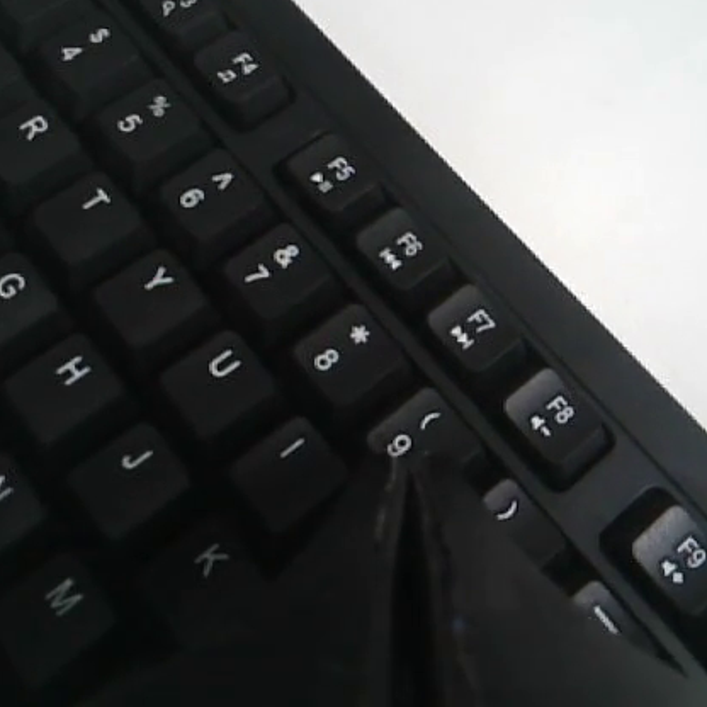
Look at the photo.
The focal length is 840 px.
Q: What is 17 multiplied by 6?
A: 17 multiplied by 6 is 102.
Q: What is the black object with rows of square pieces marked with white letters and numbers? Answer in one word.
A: Keyboard
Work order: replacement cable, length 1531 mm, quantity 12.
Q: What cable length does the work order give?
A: The work order gives a cable length of 1531 mm.
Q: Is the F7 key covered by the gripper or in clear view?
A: The F7 key is in clear view.
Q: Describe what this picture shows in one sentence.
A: A black computer keyboard with white lettering sits at an angle on a white surface, with the dark tip of a gripper covering some of its keys.
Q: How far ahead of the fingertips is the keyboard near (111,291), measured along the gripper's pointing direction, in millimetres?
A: 33 mm.
